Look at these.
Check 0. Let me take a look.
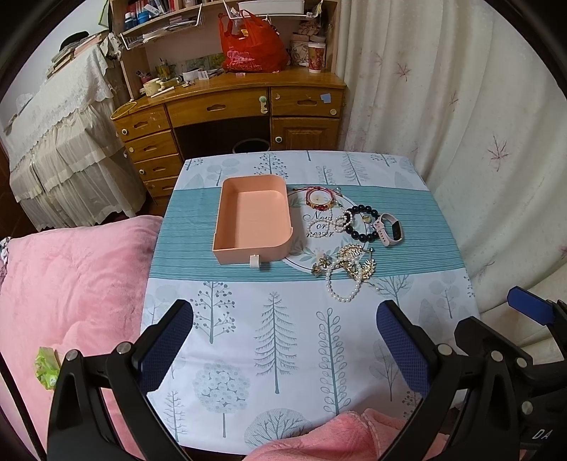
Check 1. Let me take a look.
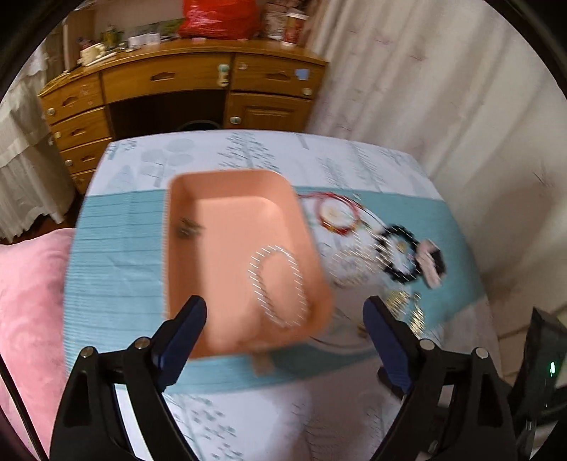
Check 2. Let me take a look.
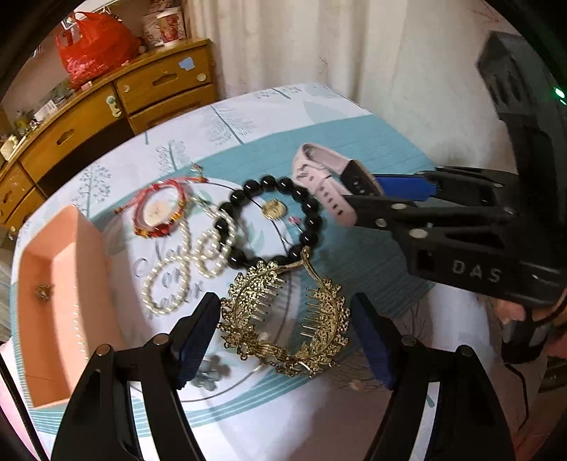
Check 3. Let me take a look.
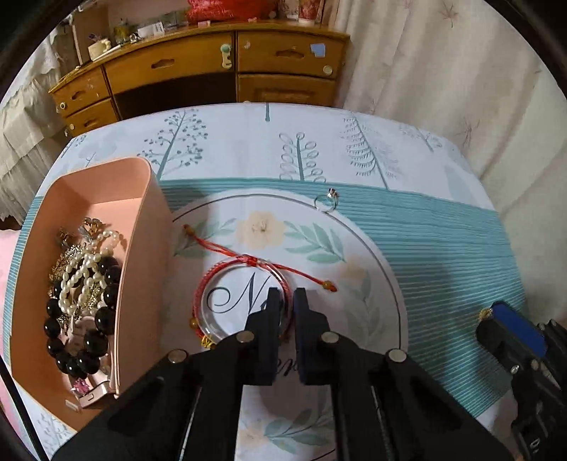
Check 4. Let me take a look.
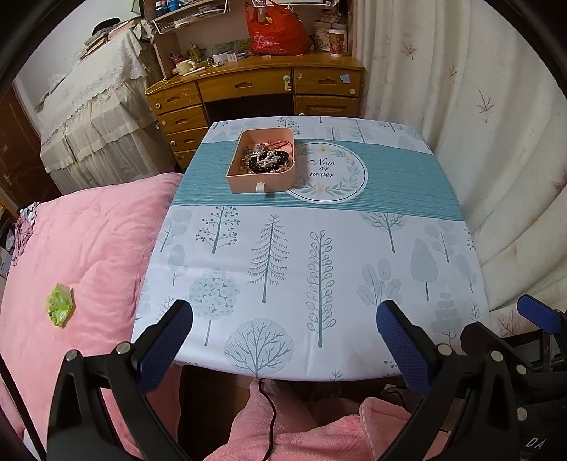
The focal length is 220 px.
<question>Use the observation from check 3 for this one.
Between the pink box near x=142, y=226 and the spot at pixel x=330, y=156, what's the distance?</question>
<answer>17.1 cm.</answer>
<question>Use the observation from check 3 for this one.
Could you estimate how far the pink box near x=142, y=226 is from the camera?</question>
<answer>10.1 cm.</answer>
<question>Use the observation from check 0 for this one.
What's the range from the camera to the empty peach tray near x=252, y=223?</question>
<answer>42.5 cm.</answer>
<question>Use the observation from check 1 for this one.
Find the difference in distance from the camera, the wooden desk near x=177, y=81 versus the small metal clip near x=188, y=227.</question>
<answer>33.2 cm.</answer>
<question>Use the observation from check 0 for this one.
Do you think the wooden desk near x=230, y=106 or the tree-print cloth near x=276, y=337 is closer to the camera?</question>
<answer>The tree-print cloth.</answer>
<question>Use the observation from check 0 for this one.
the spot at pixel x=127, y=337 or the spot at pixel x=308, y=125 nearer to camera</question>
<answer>The spot at pixel x=127, y=337.</answer>
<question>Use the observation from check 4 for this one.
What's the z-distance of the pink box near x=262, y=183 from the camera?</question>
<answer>40.9 cm.</answer>
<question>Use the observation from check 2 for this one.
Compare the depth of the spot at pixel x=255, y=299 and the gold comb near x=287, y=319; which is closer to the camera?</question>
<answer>The spot at pixel x=255, y=299.</answer>
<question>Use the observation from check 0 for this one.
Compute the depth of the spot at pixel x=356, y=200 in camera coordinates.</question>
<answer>46.0 cm.</answer>
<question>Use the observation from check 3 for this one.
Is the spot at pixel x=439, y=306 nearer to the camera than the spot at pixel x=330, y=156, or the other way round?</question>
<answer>The spot at pixel x=439, y=306.</answer>
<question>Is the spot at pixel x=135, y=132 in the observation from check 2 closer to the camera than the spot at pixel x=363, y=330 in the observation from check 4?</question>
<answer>No.</answer>
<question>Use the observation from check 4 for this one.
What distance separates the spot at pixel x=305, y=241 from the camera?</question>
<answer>37.0 cm.</answer>
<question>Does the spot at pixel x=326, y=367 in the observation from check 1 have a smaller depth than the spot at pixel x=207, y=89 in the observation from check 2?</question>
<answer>Yes.</answer>
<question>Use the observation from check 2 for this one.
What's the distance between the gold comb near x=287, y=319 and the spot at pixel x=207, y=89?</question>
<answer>82.9 cm.</answer>
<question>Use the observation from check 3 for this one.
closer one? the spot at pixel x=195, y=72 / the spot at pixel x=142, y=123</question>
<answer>The spot at pixel x=142, y=123.</answer>
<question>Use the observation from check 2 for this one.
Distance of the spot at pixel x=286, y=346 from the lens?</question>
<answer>13.2 cm.</answer>
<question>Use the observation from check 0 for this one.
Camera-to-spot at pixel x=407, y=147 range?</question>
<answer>58.3 cm.</answer>
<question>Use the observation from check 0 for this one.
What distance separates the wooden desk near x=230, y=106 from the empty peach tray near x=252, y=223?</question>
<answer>73.7 cm.</answer>
